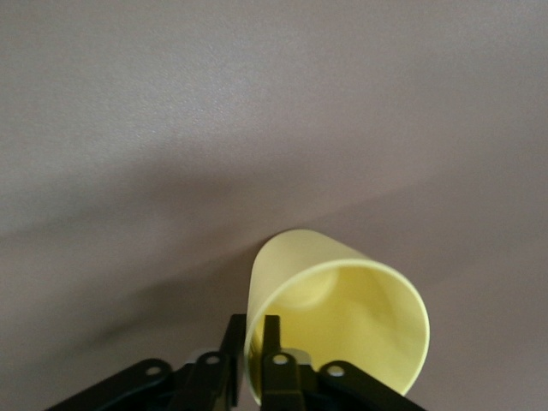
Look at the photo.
> Estimate the distance between the camera and the cup at pixel x=342, y=317.
~7.8 inches
> From where this photo was taken, how far away is the point at x=129, y=185?
~7.1 inches
> Does the point at x=359, y=228 lie farther from the camera than the point at x=377, y=343? (yes/no)
yes
